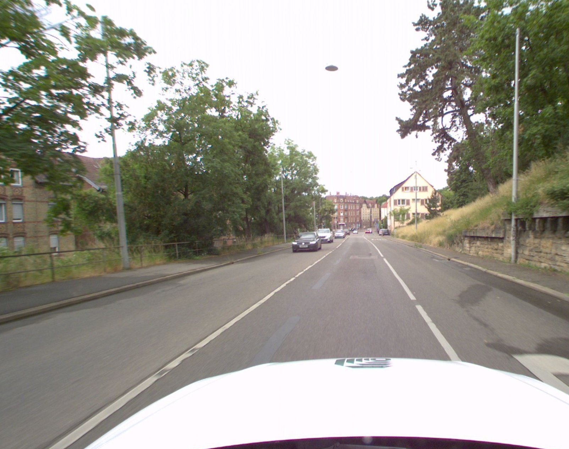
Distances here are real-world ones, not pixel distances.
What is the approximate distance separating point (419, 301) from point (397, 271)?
4.95 meters

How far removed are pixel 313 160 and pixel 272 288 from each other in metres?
50.3

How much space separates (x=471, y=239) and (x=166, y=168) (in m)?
16.2

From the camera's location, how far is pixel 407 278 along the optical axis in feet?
32.3

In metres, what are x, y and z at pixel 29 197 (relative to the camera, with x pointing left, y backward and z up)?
(22.63, -37.52, 2.45)

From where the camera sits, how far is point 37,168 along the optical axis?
37.8 ft

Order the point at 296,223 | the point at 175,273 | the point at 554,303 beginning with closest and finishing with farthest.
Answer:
the point at 554,303, the point at 175,273, the point at 296,223

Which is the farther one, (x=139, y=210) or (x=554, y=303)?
(x=139, y=210)

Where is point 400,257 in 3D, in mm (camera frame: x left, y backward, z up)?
(-6042, -16914, -1688)

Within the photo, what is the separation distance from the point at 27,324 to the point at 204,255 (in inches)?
544

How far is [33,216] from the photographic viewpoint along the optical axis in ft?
124

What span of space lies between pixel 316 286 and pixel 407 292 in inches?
101

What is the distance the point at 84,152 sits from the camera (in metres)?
13.5

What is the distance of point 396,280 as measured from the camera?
30.7ft

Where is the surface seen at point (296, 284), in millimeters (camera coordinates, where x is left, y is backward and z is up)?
(-395, -9734, -1657)

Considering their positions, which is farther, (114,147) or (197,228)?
(197,228)

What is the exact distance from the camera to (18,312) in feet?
26.3

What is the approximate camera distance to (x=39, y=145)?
11834 millimetres

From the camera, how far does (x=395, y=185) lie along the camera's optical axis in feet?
236

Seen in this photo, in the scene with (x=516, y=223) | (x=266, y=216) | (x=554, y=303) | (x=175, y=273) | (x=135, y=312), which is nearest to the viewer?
(x=554, y=303)

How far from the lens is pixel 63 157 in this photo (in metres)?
11.2

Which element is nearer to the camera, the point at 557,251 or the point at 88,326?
the point at 88,326

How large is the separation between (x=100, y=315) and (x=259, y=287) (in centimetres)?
350
